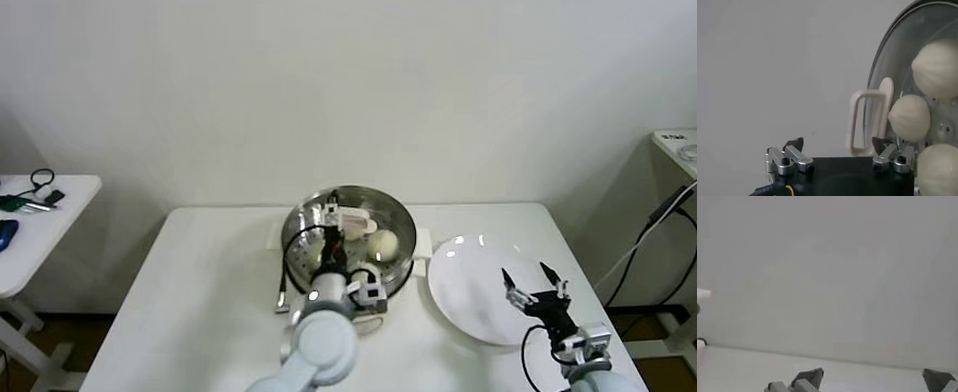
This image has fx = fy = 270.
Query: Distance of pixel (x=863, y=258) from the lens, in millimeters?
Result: around 543 mm
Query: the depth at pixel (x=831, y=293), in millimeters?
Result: around 572 mm
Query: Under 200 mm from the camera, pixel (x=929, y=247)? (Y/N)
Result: N
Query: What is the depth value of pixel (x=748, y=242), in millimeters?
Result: around 600 mm
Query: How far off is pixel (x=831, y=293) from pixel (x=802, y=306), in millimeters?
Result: around 72 mm
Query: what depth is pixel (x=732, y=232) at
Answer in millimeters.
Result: around 605 mm
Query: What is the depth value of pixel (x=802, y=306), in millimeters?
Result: around 592 mm
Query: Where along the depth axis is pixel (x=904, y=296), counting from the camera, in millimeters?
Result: around 535 mm
